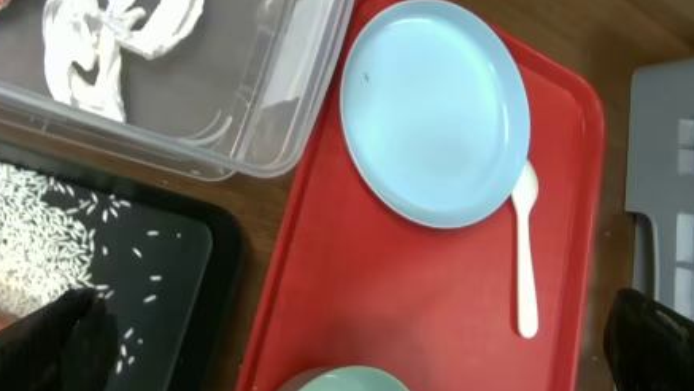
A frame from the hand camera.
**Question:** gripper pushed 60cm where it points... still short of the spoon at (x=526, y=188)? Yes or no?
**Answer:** No

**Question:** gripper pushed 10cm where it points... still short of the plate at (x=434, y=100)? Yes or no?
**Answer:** Yes

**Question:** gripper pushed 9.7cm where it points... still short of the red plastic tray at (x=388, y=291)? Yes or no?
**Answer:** Yes

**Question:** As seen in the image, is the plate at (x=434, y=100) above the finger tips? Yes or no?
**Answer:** Yes.

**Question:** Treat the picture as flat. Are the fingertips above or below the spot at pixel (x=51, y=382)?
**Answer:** In the picture, the fingertips are above the spot at pixel (x=51, y=382).

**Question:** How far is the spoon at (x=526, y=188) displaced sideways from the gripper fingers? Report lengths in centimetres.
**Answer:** Roughly 14.9cm right for the spoon at (x=526, y=188).

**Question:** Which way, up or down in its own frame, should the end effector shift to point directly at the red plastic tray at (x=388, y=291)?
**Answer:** Move down.

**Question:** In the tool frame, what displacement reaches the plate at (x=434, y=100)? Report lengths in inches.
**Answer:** Go 2.4in right, 3.6in down and 12.9in forward.

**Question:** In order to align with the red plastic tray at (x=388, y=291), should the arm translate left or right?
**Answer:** Going by the photo, right.

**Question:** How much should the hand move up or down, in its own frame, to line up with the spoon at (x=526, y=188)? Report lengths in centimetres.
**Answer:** It's 17.3cm down.

